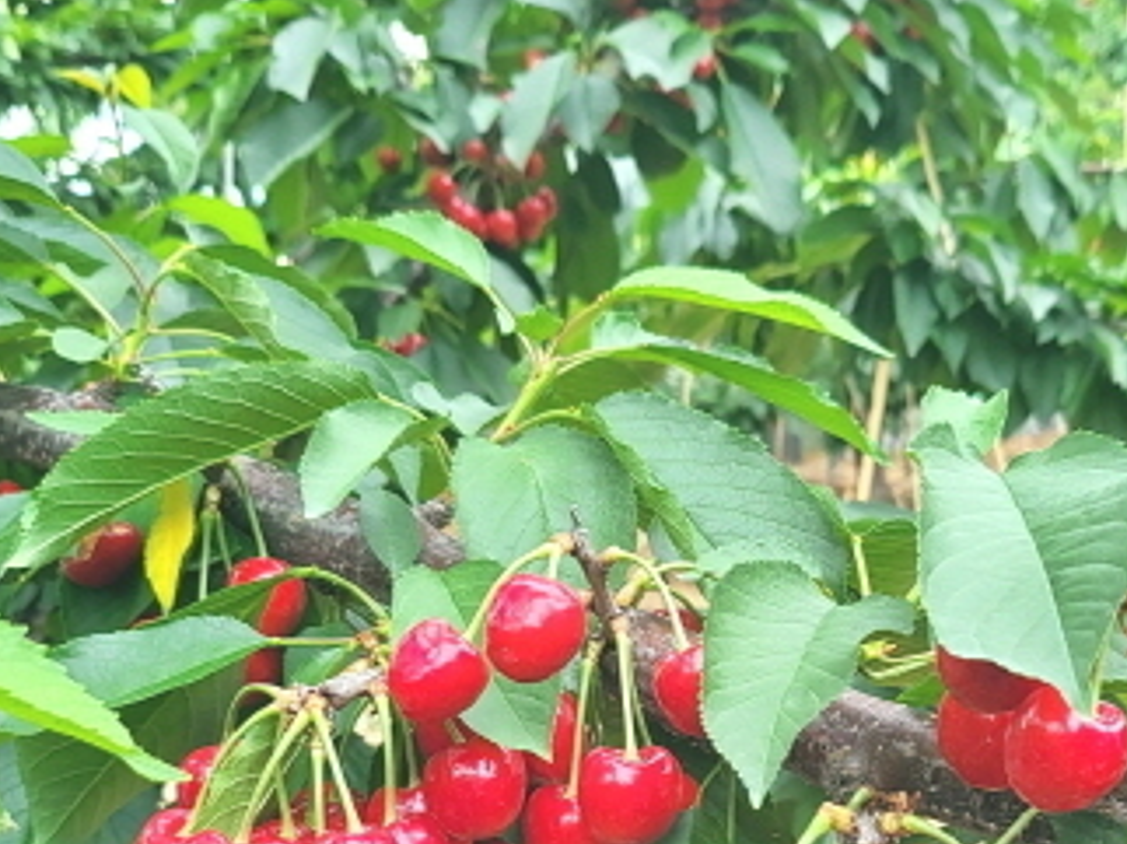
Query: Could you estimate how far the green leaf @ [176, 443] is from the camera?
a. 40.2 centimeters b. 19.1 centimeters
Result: a.
